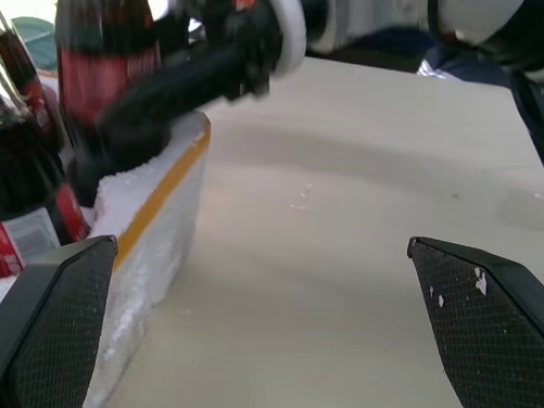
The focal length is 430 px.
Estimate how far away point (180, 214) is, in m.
0.26
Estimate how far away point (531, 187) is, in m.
0.39
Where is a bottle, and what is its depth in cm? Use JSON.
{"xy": [105, 26], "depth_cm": 18.9}
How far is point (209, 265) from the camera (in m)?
0.30
